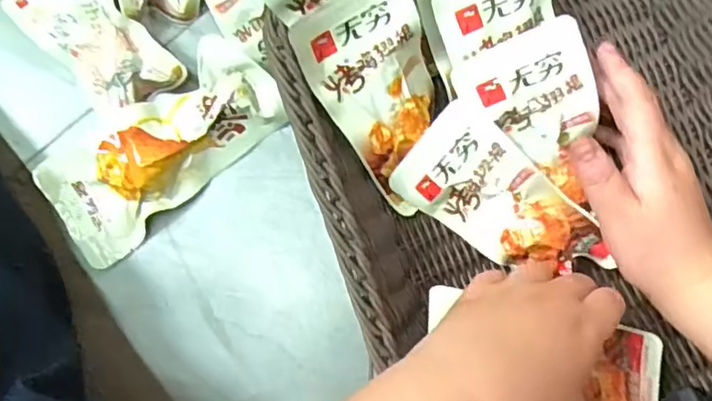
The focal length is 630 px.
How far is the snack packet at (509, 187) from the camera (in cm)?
39.4
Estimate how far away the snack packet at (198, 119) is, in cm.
43.4
